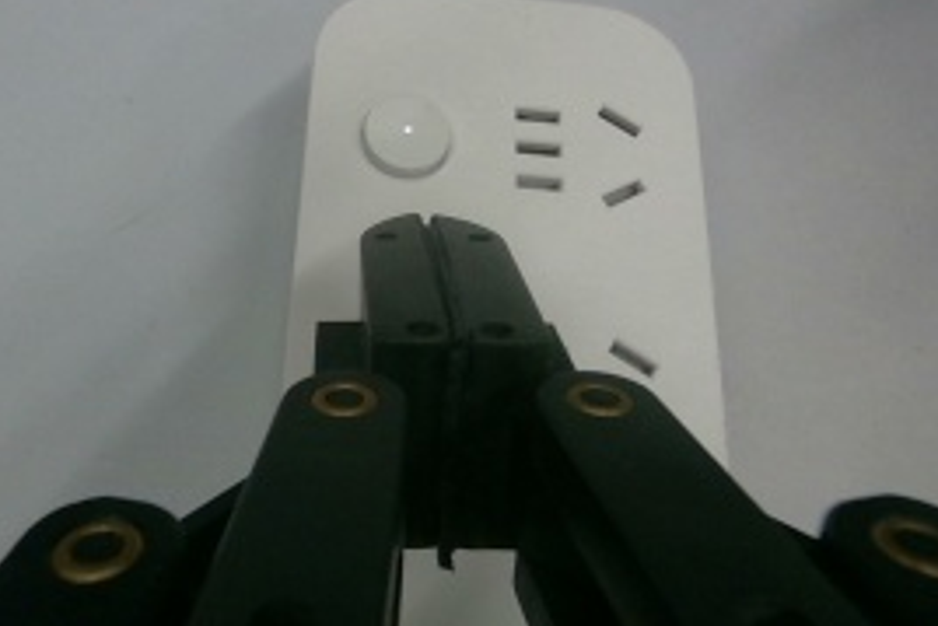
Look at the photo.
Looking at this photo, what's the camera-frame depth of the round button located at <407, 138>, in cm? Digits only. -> 12.6
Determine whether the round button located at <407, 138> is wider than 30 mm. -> no
